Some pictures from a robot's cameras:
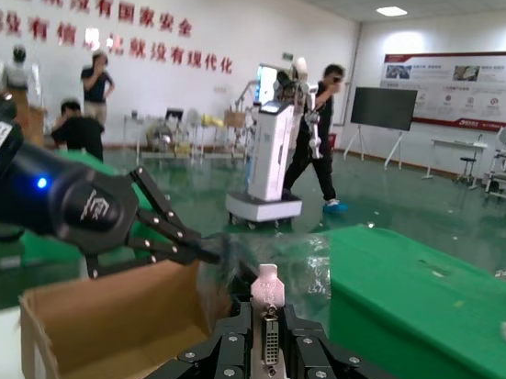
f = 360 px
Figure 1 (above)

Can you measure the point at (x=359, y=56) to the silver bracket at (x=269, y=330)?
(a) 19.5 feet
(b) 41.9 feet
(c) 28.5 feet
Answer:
(c)
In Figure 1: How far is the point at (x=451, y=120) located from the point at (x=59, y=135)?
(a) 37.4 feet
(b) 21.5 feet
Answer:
(b)
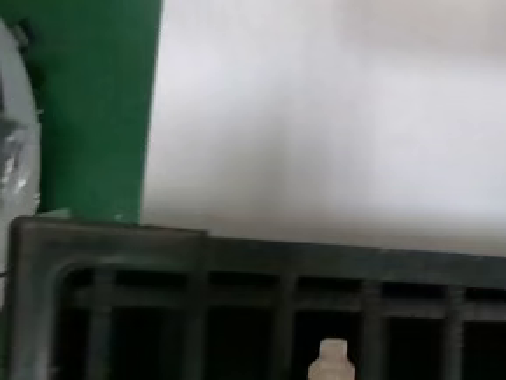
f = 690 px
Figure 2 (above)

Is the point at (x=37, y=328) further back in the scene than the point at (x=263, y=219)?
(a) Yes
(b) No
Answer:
(b)
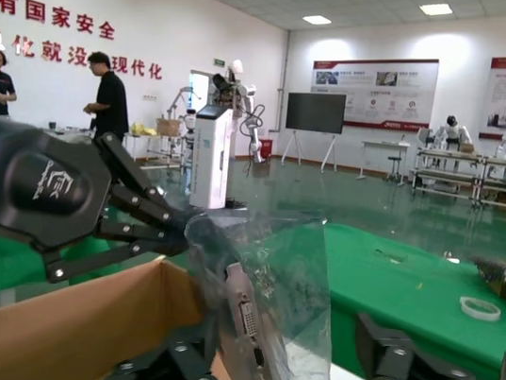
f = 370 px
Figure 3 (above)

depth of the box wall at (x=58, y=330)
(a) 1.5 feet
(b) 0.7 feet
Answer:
(a)
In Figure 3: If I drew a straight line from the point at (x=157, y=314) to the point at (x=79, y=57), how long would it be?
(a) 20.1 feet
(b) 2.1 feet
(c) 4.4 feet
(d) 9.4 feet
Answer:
(a)
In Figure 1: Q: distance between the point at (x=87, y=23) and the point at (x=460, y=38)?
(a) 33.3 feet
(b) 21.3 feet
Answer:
(b)
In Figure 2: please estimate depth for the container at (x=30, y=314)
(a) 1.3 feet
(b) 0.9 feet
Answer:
(b)
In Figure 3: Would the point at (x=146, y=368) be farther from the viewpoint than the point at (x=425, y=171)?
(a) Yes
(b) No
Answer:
(b)
